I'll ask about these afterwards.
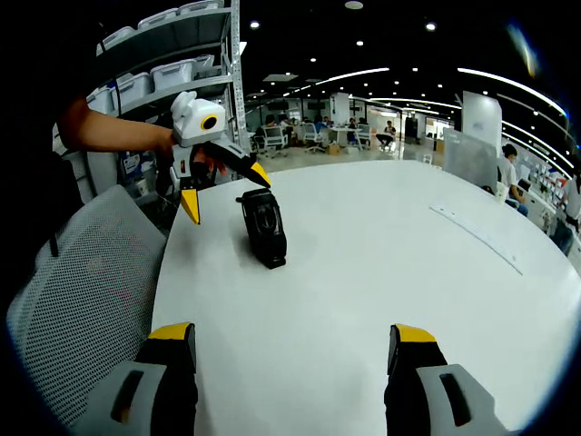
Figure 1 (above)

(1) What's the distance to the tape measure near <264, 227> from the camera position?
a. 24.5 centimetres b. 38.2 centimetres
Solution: a.
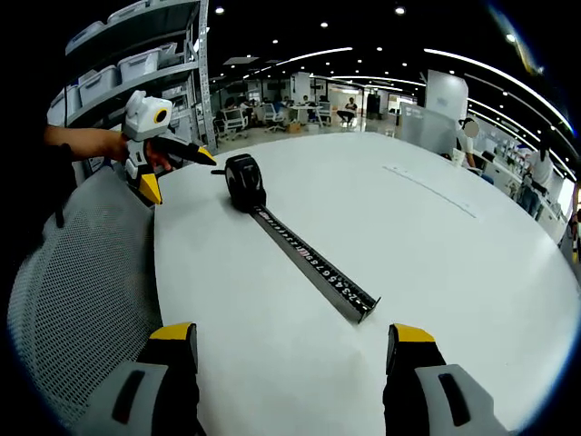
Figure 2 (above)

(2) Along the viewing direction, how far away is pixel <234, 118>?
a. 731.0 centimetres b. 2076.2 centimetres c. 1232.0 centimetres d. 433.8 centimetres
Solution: d.
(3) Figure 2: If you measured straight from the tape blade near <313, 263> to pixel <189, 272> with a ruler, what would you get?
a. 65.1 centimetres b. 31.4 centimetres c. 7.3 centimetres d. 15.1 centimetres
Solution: d.
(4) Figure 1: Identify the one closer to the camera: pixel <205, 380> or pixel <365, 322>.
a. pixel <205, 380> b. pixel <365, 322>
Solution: a.
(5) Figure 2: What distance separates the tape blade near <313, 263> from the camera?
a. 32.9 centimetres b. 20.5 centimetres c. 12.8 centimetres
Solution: b.
